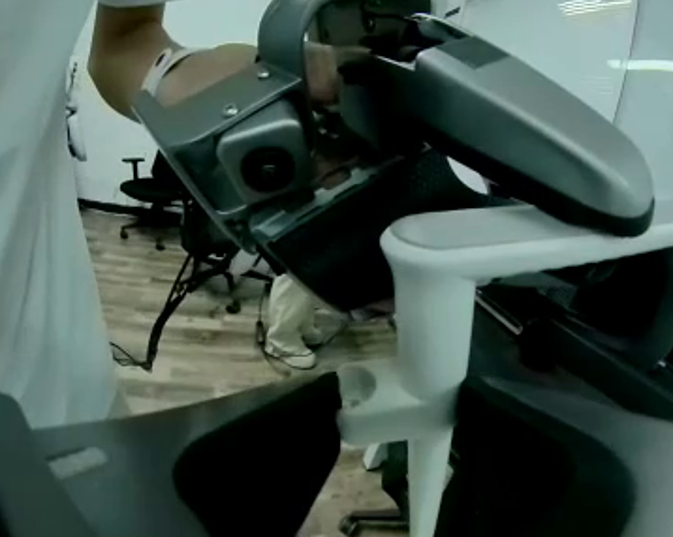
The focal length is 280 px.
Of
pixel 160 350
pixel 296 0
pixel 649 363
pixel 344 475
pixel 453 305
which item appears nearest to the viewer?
pixel 453 305

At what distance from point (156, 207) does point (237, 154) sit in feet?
9.854

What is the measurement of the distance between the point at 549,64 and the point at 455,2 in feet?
3.977

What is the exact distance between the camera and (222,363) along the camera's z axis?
4.761ft

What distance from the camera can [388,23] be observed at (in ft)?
0.347

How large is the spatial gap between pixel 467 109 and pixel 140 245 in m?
2.720

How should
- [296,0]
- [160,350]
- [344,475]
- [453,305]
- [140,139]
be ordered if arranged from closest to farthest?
[453,305] → [296,0] → [344,475] → [160,350] → [140,139]

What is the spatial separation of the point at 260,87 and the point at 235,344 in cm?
164.4

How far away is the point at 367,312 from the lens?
0.131 meters

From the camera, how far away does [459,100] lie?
80mm

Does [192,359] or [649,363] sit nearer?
[649,363]

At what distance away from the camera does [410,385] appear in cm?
7.1

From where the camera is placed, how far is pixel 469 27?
1.339 meters

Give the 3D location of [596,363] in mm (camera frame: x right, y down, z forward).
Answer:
(253, 105, 208)

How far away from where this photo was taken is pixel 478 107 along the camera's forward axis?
3.00 inches

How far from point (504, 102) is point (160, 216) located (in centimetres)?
306.3

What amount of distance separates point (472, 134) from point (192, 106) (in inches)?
4.64

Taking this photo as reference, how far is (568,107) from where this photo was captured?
65mm

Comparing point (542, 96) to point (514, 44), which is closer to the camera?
point (542, 96)

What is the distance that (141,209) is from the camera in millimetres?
2553

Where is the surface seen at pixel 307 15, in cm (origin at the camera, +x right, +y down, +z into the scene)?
(-1.7, -10.5, 9.5)

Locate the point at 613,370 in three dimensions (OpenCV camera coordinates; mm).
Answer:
(262, 111, 193)

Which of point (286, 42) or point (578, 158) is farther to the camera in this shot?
point (286, 42)
